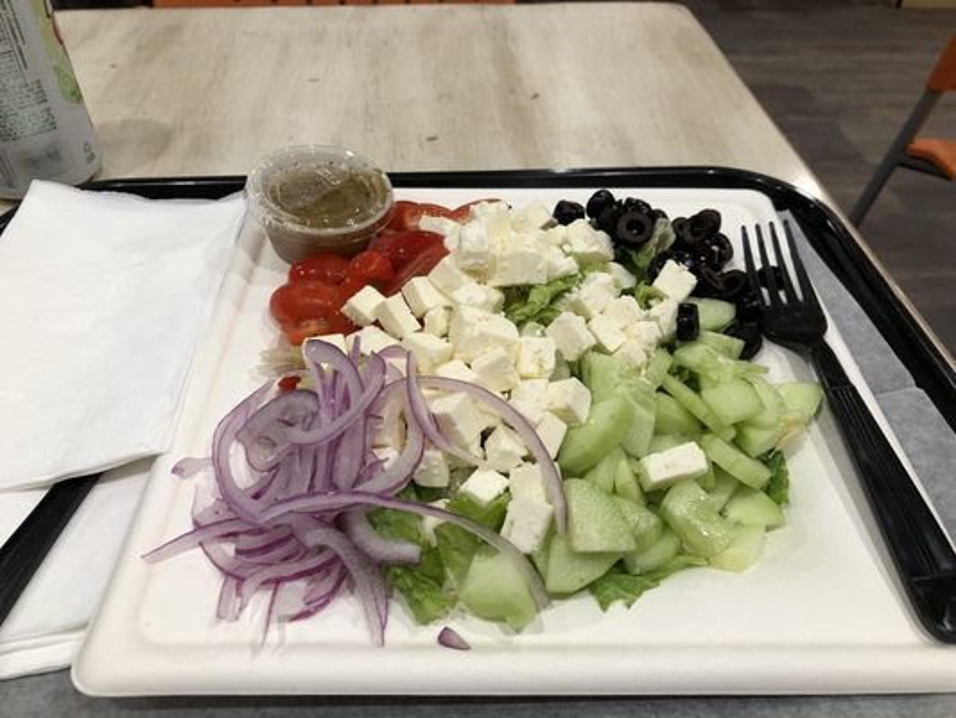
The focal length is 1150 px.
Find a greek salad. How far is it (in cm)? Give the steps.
Position in the image: (501, 417)
Edge pixels: (146, 557), (813, 385)
Apparent size = sqrt((813 - 146)**2 + (557 - 385)**2) = 689 px
Real size ~ 20.8 cm
Distance from the camera = focal length * real size / apparent size = 1150 * 20.8 / 689 = 34.7 cm
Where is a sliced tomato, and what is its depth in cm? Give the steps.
Position in the image: (406, 245)
Edge pixels: (370, 248), (443, 239)
Apparent size = sqrt((443 - 370)**2 + (248 - 239)**2) = 74 px
Real size ~ 2.6 cm
Distance from the camera = focal length * real size / apparent size = 1150 * 2.6 / 74 = 40.4 cm
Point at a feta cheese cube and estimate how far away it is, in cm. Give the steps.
Position in the image: (673, 465)
Edge pixels: (641, 476), (705, 455)
Apparent size = sqrt((705 - 641)**2 + (476 - 455)**2) = 67 px
Real size ~ 2.0 cm
Distance from the camera = focal length * real size / apparent size = 1150 * 2.0 / 67 = 34.3 cm
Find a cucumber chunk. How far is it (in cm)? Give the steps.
Position in the image: (596, 435)
Edge pixels: (564, 471), (628, 399)
Apparent size = sqrt((628 - 564)**2 + (471 - 399)**2) = 96 px
Real size ~ 2.9 cm
Distance from the camera = focal length * real size / apparent size = 1150 * 2.9 / 96 = 34.7 cm
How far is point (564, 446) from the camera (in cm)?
34.5
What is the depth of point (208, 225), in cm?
41.9
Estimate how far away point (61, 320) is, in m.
0.380
